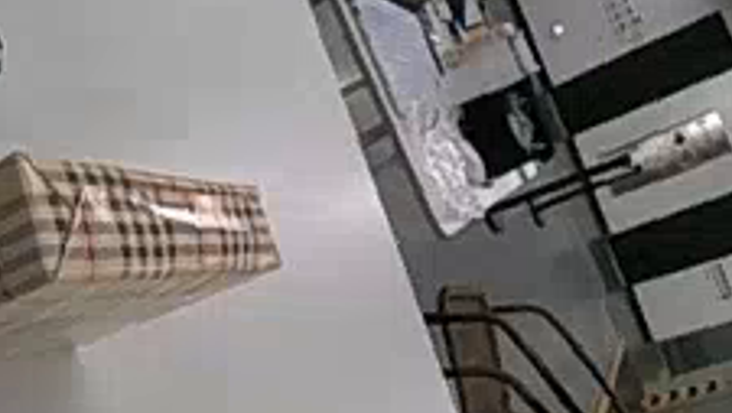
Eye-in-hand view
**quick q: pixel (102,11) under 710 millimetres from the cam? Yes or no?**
yes

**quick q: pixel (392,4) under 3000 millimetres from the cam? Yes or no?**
yes

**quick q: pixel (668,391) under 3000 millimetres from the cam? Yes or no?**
no

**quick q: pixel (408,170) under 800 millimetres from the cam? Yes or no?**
no

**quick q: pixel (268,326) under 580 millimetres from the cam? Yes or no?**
yes

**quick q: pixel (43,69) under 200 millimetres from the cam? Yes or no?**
no

